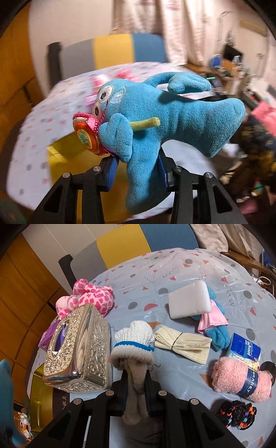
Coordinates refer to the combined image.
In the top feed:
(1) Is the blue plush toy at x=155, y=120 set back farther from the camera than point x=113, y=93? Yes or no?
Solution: no
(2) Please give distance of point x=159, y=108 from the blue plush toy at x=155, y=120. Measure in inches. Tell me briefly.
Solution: Taking depth into account, point x=159, y=108 and the blue plush toy at x=155, y=120 are 0.7 inches apart.
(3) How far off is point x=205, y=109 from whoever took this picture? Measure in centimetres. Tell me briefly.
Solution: The distance from the camera to point x=205, y=109 is 8.0 centimetres.
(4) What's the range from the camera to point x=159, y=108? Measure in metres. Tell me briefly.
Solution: Seen from the camera, point x=159, y=108 lies at a depth of 0.093 metres.
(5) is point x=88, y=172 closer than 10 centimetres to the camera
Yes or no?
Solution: yes
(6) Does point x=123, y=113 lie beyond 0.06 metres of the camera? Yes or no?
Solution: yes
